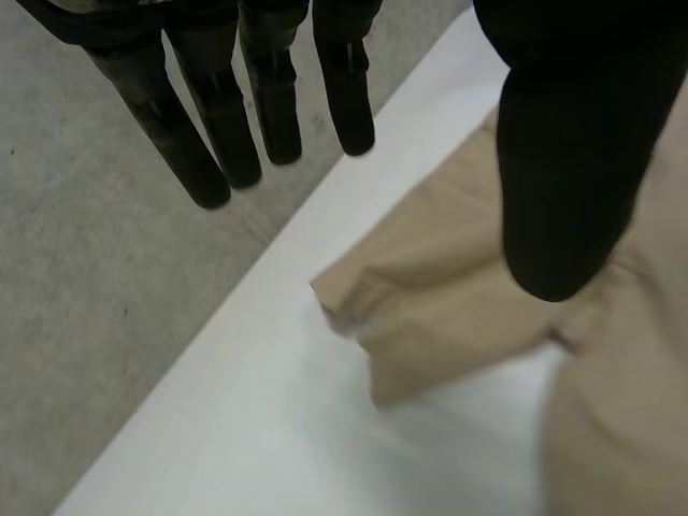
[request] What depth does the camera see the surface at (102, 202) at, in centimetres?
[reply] 53.7 cm
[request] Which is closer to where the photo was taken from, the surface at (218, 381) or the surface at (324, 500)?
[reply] The surface at (324, 500)
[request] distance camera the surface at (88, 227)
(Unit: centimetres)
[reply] 53.2 cm
